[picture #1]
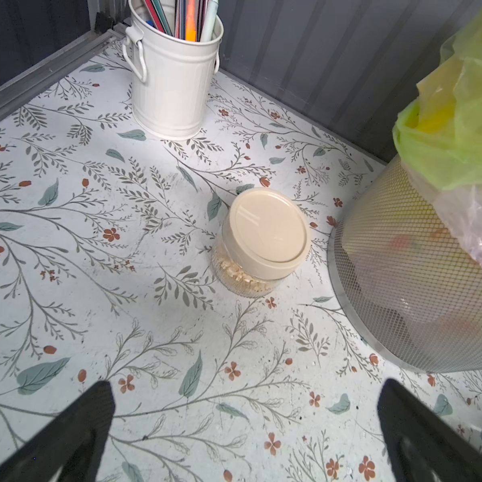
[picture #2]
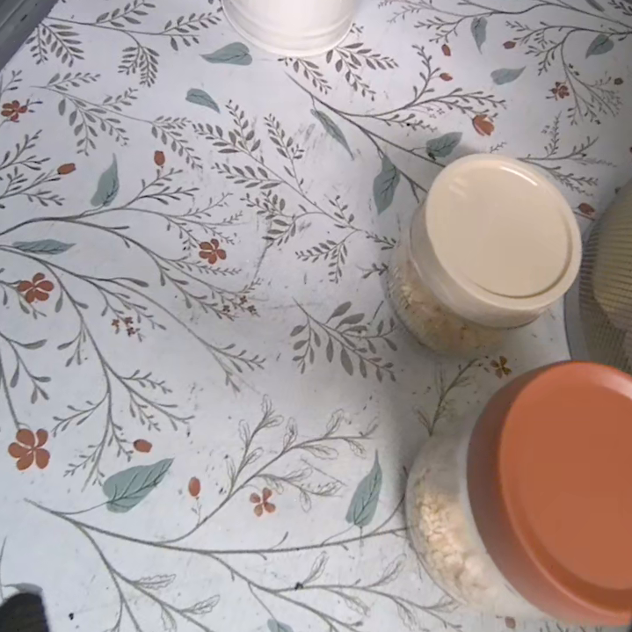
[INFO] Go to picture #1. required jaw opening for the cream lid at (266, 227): 8 cm.
